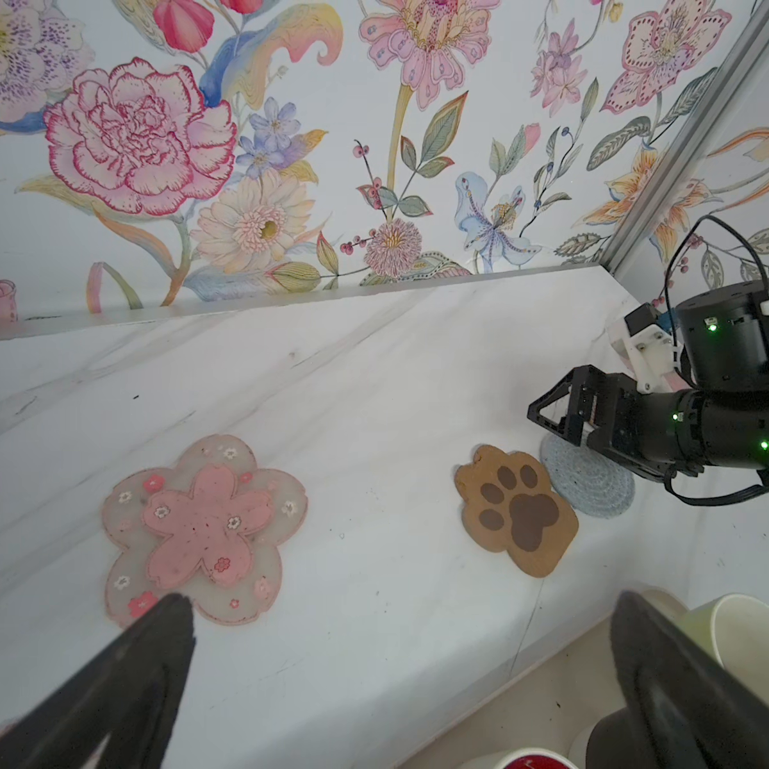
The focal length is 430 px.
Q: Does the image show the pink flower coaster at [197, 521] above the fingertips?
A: Yes.
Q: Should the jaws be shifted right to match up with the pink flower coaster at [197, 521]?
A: no
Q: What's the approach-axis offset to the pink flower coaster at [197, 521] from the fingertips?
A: 8.0 inches in the pointing direction.
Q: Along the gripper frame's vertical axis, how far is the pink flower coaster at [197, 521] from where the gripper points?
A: It's 6.6 inches down in the gripper's frame.
